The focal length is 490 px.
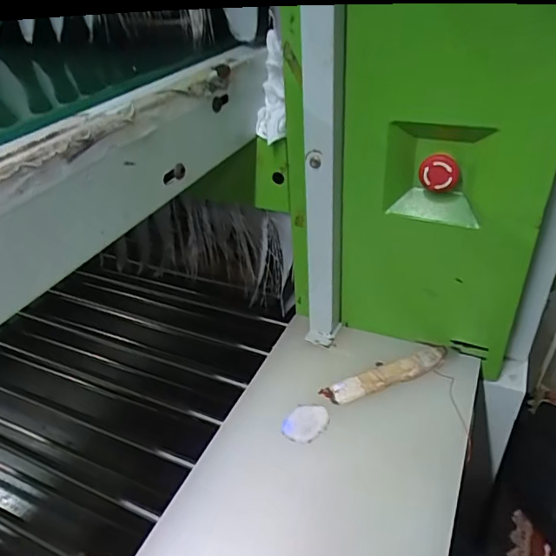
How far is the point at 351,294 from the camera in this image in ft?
1.964

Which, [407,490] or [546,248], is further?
[546,248]

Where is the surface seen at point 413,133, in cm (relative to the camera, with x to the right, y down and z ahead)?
(13.2, -14.2, 47.6)

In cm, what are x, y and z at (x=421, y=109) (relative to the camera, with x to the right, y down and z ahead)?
(12.3, -14.5, 41.8)

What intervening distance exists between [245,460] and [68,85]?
528mm

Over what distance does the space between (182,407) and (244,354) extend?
0.381 feet

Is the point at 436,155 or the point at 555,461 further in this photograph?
the point at 555,461

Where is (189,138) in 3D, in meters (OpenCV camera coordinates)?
(-0.076, -0.120, 0.419)

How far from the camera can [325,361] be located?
1.923 ft

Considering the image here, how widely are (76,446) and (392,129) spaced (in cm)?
69.5

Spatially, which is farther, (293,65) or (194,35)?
(194,35)

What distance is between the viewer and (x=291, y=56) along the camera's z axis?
1.508 ft

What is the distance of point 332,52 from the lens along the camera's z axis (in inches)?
16.09

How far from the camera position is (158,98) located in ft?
1.234

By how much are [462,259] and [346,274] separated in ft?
0.437

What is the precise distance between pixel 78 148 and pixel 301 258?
328 millimetres

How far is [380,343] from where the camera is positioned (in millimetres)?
599

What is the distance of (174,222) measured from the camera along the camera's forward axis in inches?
26.77

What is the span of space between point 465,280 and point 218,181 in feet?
1.026

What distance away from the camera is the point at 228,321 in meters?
0.718

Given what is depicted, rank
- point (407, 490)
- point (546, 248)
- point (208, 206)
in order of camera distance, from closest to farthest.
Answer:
point (407, 490), point (546, 248), point (208, 206)

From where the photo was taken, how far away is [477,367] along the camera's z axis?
0.560 m

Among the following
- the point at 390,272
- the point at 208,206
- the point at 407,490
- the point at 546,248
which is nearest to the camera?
the point at 407,490
